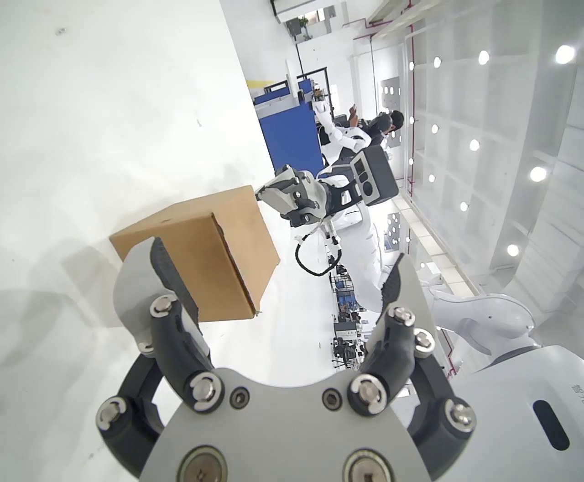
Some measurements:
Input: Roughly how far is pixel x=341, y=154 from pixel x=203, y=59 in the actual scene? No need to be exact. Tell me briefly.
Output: 211 centimetres
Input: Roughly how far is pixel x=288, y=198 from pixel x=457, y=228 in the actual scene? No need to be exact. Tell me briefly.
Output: 673 centimetres
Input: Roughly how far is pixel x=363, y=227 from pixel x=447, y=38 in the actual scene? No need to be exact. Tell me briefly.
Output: 622 centimetres
